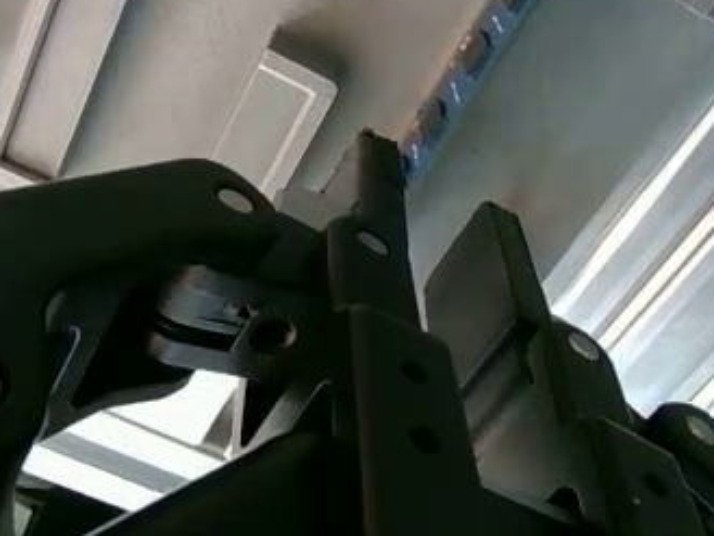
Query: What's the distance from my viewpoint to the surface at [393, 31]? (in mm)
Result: about 190 mm
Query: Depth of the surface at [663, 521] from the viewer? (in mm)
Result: about 88 mm
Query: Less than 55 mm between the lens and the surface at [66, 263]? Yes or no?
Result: no
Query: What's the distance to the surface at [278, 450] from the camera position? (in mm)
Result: about 85 mm
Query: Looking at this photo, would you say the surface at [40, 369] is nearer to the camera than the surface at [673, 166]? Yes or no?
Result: yes
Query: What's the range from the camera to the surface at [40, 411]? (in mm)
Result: about 74 mm
